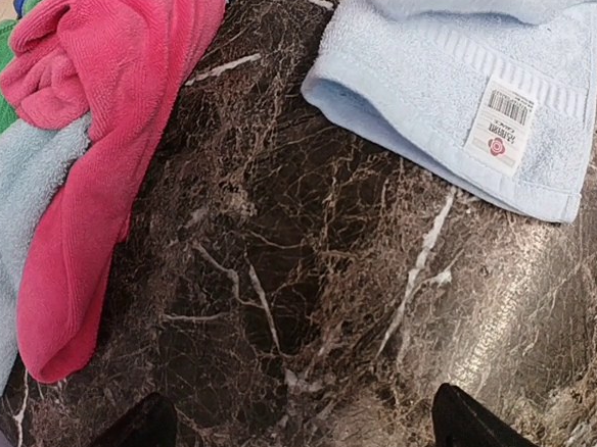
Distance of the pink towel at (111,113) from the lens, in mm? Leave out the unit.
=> 133
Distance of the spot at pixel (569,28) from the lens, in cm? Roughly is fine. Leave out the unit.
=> 15
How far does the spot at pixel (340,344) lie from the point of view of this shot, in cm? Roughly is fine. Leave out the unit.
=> 16
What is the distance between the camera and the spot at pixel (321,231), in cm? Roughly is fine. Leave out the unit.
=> 17
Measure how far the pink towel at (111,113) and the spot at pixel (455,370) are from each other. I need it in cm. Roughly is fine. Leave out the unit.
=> 20
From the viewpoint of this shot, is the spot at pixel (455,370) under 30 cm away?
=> yes
